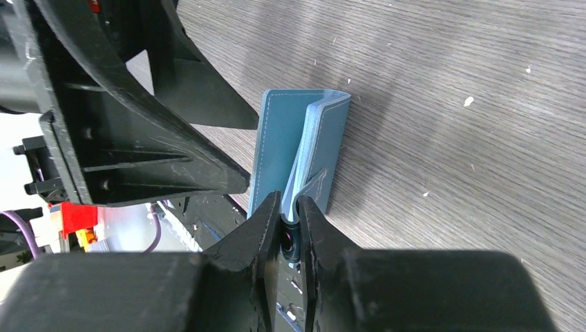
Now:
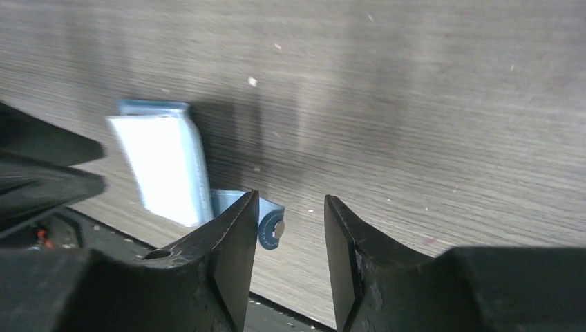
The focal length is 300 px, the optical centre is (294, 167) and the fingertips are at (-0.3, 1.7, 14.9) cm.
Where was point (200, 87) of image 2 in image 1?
[389, 86]
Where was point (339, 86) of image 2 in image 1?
out of view
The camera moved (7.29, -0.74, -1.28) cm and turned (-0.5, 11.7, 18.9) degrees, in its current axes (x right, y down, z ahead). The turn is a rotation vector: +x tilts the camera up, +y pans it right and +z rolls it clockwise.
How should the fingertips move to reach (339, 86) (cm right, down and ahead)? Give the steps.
Same point in image 1: out of view, so can't triangulate
Depth by eye: about 17.2 cm
Right of the camera = (x - centre x) * depth / focal length = (339 - 294) * 17.2 / 300 = 2.6 cm
Down from the camera = (y - centre y) * depth / focal length = (86 - 167) * 17.2 / 300 = -4.6 cm
From the fingertips = (right, down, depth) - fingertips = (2.6, -4.6, 17.2) - (-0.3, 1.7, 14.9) = (2.9, -6.3, 2.3) cm
Is that point where the fingertips would close? no
